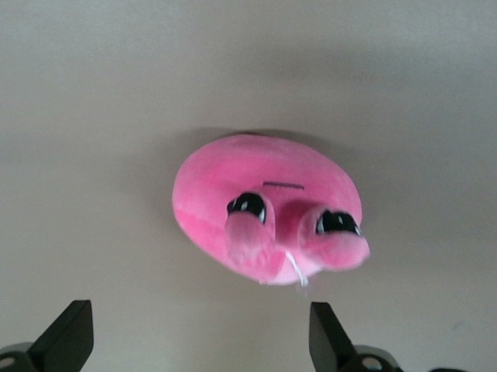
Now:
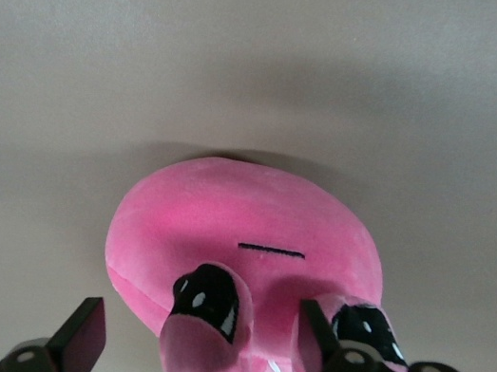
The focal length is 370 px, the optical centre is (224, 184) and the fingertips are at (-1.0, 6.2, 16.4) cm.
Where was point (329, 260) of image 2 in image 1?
[319, 190]
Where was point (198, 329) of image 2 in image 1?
[245, 219]
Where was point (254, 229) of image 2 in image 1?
[272, 173]
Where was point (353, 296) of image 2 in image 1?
[335, 208]
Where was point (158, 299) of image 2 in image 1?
[215, 221]
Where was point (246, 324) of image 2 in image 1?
[271, 219]
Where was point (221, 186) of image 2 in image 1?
[249, 150]
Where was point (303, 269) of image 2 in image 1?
[303, 195]
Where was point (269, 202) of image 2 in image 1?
[280, 157]
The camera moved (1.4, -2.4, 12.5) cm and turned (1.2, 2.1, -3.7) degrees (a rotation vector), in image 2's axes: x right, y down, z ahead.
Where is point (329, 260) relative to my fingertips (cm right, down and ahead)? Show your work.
In image 1: (319, 190)
Lens distortion: small
Corrected for the turn = (319, 190) rotated by (-1.2, -2.1, 3.7) degrees = (304, 203)
Parallax in y = 203 - 260 = -57 px
Pixels from centre = 203 - 184 = 19 px
Depth = (focal length * move down - pixels from centre * move ahead) / parallax = (370 * (-2.4) - 19 * 12.5) / (-57) = (-888 - 237.5) / (-57) = -1125.5 / (-57) = 19.7 cm
Right of the camera = (x - centre x) * depth / focal length = (329 - 224) * 19.7 / 370 = 5.6 cm
Down from the camera = (y - centre y) * depth / focal length = (260 - 184) * 19.7 / 370 = 4.0 cm
From the fingertips = (right, down, depth) - fingertips = (5.6, 4.0, 19.7) - (-1.0, 6.2, 16.4) = (6.6, -2.2, 3.3) cm
Is that point where the fingertips would close? no
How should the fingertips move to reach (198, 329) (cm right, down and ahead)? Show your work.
In image 1: (245, 219)
Lens distortion: small
Corrected for the turn = (245, 219) rotated by (-1.2, -2.1, 3.7) degrees = (229, 228)
Parallax in y = 228 - 329 = -101 px
Pixels from centre = 228 - 184 = 44 px
Depth = (focal length * move down - pixels from centre * move ahead) / parallax = (370 * (-2.4) - 44 * 12.5) / (-101) = (-888 - 550) / (-101) = -1438 / (-101) = 14.2 cm
Right of the camera = (x - centre x) * depth / focal length = (198 - 224) * 14.2 / 370 = -1.0 cm
Down from the camera = (y - centre y) * depth / focal length = (329 - 184) * 14.2 / 370 = 5.6 cm
From the fingertips = (right, down, depth) - fingertips = (-1.0, 5.6, 14.2) - (-1.0, 6.2, 16.4) = (0.0, -0.6, -2.2) cm
Is that point where the fingertips would close? yes
